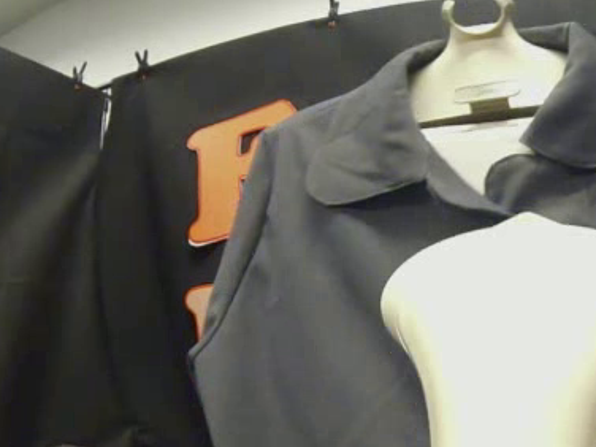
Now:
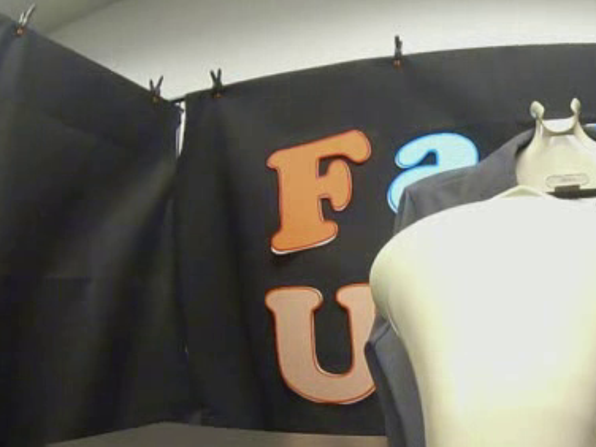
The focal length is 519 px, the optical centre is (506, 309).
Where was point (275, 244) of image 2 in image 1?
[192, 236]
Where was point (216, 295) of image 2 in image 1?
[139, 298]
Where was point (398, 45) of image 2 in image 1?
[333, 5]
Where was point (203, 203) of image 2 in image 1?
[124, 194]
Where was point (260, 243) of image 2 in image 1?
[179, 235]
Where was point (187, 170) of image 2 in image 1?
[110, 161]
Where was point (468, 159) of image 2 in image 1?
hidden
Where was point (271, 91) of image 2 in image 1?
[197, 67]
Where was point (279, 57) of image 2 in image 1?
[209, 32]
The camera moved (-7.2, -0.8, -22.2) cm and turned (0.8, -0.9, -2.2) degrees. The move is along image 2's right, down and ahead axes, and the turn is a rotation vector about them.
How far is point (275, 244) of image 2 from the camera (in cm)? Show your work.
In image 1: (192, 236)
Lens distortion: too large to triangulate
Depth: about 122.6 cm
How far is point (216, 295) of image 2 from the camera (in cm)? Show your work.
In image 1: (139, 298)
Lens distortion: too large to triangulate
Depth: about 123.1 cm
